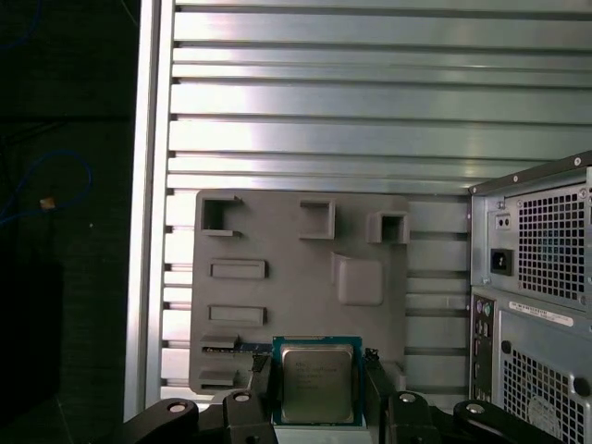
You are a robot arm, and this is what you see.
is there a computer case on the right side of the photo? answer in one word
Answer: yes
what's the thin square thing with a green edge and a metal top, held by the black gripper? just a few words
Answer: a computer processor chip
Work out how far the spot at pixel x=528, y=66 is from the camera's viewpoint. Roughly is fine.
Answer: 387 millimeters
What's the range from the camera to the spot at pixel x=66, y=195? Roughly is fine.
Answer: 1244 millimeters
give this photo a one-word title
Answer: assembly
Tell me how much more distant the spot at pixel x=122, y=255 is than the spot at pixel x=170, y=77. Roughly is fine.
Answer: 843 millimeters
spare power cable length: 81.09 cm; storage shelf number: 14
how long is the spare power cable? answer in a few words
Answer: 81.09 cm
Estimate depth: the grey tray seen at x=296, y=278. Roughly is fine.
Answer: 373 millimeters
